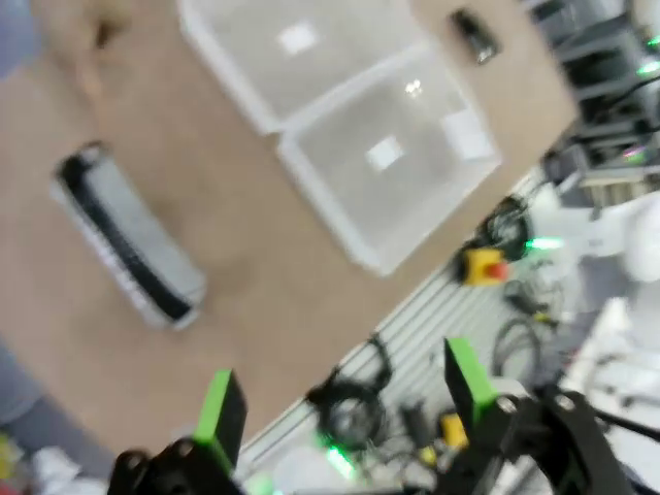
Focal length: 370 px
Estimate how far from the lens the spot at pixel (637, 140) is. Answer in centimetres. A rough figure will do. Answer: Around 165 centimetres
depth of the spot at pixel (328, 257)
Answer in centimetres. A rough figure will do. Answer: Around 51 centimetres
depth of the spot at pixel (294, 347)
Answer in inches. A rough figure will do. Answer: Around 20 inches
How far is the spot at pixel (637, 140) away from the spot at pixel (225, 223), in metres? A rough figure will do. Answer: Around 2.49 metres
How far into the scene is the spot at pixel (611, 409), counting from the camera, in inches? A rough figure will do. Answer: Around 28 inches
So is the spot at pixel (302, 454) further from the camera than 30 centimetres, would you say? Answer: Yep
